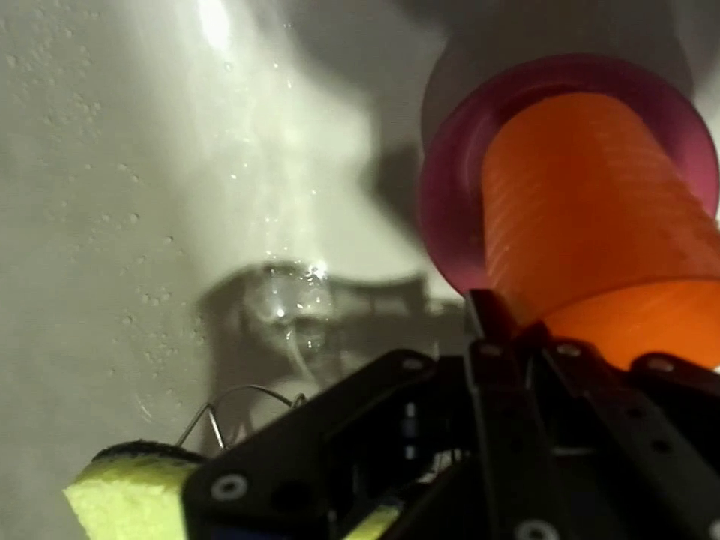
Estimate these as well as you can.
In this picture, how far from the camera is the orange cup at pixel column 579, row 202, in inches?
It's 5.9 in away.
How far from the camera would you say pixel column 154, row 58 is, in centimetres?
The camera is 25.8 cm from pixel column 154, row 58.
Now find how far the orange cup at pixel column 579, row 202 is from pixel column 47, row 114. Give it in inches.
Somewhere around 7.8 in.
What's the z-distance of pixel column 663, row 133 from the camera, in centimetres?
The depth is 20.2 cm.
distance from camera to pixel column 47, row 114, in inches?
It's 8.6 in away.
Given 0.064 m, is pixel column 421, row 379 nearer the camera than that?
nope
